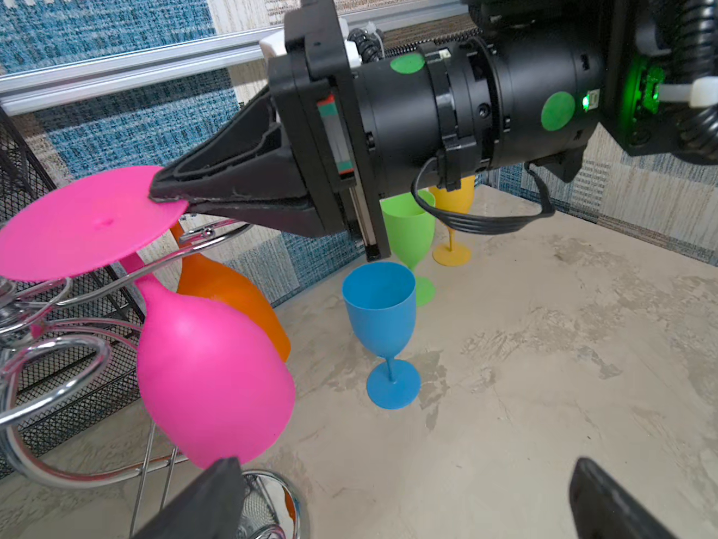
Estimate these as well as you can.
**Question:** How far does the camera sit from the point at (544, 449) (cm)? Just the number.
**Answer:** 39.8

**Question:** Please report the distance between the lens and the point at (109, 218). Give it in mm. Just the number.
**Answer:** 173

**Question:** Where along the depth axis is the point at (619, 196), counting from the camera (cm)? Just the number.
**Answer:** 69.1

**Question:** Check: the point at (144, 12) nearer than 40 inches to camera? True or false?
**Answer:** true

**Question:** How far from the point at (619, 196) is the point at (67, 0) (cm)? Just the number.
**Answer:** 88.5

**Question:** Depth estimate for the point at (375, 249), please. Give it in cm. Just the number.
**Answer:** 19.2

